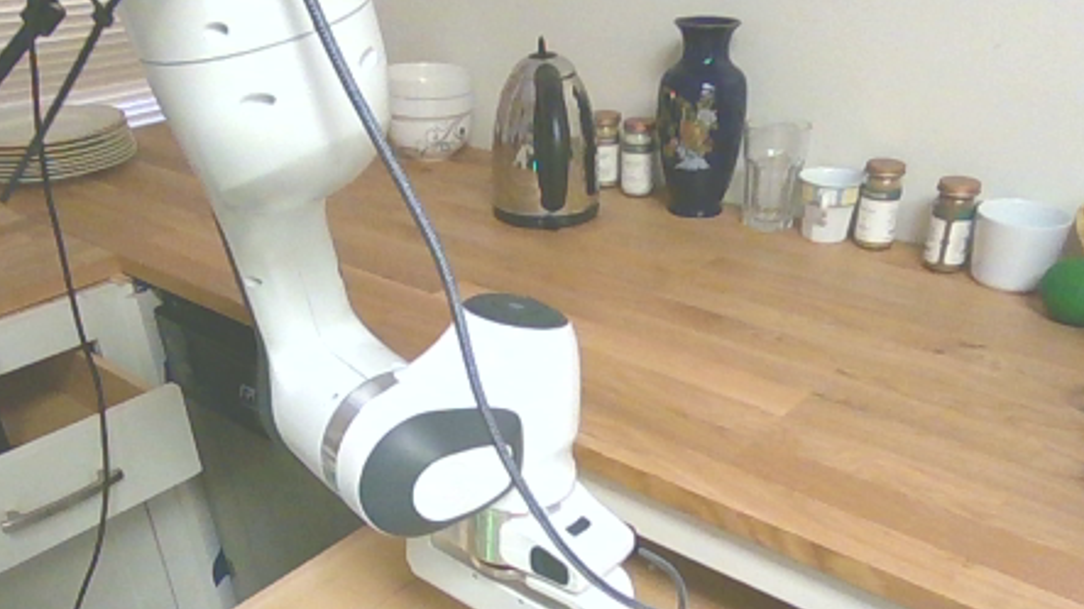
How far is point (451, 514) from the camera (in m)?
0.572
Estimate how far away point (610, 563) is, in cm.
63.9
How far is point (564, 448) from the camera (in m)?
0.631
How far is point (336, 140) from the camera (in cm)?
43.5
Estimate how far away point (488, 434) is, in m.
0.565
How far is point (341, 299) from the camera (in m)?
0.617
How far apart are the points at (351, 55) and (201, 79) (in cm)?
6.4
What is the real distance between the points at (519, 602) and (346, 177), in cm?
34.3
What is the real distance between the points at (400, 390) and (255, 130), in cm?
18.5
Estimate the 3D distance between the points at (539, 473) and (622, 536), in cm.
7.7
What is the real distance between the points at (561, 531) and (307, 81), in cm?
33.7
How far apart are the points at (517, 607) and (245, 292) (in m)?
0.290
